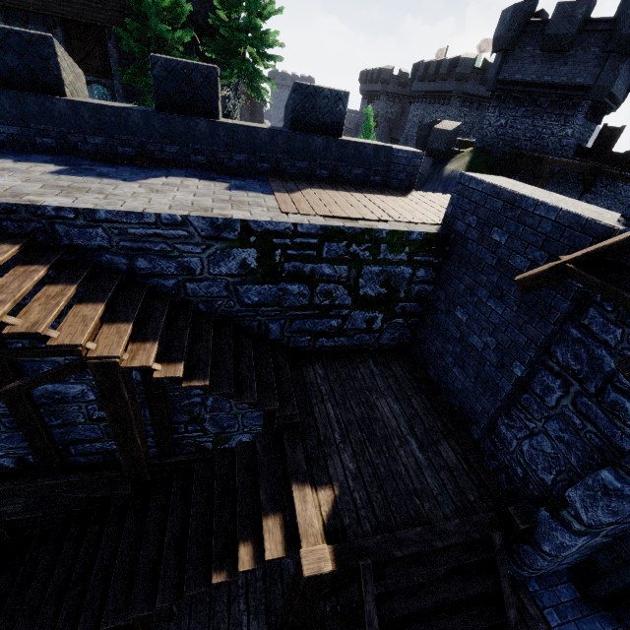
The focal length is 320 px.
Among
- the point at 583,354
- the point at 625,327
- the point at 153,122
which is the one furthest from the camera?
the point at 153,122

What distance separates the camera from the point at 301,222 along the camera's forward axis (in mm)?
5180

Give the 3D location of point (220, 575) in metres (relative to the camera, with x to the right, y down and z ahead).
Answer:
(-1.19, 3.29, 3.98)

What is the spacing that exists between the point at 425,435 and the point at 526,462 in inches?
57.5

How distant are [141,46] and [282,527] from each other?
26102mm

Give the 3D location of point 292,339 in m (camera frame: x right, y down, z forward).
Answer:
(-0.46, 0.50, 6.55)

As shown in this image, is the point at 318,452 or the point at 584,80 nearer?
the point at 318,452

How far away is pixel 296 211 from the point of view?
18.5ft

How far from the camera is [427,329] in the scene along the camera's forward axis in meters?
6.77

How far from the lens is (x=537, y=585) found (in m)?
4.61

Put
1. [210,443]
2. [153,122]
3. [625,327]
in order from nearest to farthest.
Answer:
[625,327], [153,122], [210,443]

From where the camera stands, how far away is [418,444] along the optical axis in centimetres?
533

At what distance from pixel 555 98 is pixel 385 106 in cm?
3970

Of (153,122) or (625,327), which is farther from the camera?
(153,122)

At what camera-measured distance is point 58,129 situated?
6.53m

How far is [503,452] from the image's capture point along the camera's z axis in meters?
5.04

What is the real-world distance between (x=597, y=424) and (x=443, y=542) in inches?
93.9

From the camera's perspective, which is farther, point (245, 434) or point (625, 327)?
point (245, 434)

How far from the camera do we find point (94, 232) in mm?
4586

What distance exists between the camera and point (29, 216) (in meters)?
4.29

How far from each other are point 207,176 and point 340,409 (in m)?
5.74

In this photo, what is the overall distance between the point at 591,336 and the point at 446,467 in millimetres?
2797

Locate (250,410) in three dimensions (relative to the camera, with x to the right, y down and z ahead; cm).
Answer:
(-154, 230, 754)
